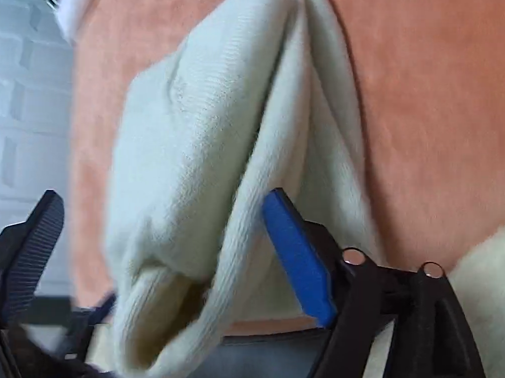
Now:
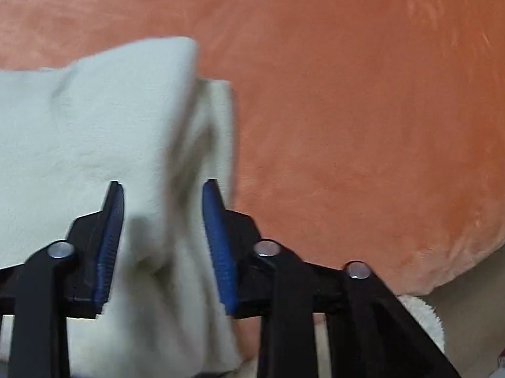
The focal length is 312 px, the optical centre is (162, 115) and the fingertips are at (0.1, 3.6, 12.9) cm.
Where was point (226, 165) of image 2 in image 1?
[344, 63]
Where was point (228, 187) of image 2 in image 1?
[352, 87]
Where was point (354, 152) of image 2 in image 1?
out of view
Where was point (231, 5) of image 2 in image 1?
out of view
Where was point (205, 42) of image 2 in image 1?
out of view
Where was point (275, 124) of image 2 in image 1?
out of view
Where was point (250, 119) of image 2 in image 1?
[353, 4]
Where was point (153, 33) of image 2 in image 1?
out of view
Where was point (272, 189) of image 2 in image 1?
[399, 72]
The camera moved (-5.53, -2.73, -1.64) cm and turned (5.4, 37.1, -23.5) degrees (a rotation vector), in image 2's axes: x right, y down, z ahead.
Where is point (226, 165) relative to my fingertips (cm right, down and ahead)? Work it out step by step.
In image 1: (344, 63)
Lens distortion: too large to triangulate
Depth by eye ≈ 21.6 cm
Right of the camera = (x - centre x) · depth / focal length = (226 - 162) · 21.6 / 312 = 4.4 cm
Down from the camera = (y - centre y) · depth / focal length = (165 - 115) · 21.6 / 312 = 3.5 cm
From the fingertips = (right, down, depth) - fingertips = (4.4, 3.5, 21.6) - (0.1, 3.6, 12.9) = (4.3, -0.1, 8.7) cm
Between the fingers? no
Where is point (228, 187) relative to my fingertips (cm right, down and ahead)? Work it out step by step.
In image 1: (352, 87)
Lens distortion: too large to triangulate
Depth by eye ≈ 21.2 cm
Right of the camera ≈ 4.6 cm
Down from the camera ≈ 5.0 cm
From the fingertips = (right, down, depth) - fingertips = (4.6, 5.0, 21.2) - (0.1, 3.6, 12.9) = (4.5, 1.4, 8.3) cm
Between the fingers? no
